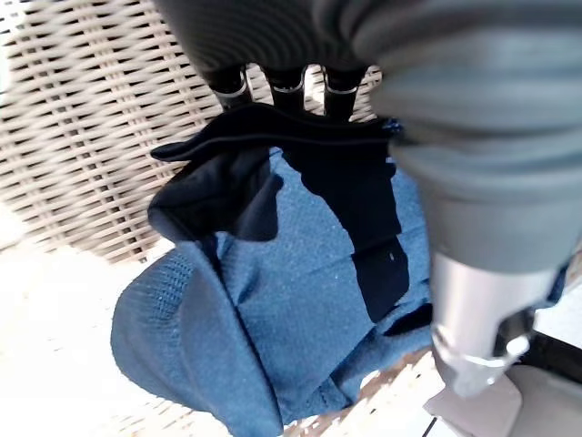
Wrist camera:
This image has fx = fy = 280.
the spot at pixel 19,81 camera range:
16.8 centimeters
depth at the spot at pixel 45,73:
17.2 centimeters
measured distance the spot at pixel 153,127 to the spot at pixel 45,360:
16.7 centimeters
d(the spot at pixel 47,231, the spot at pixel 109,421):
13.7 centimeters
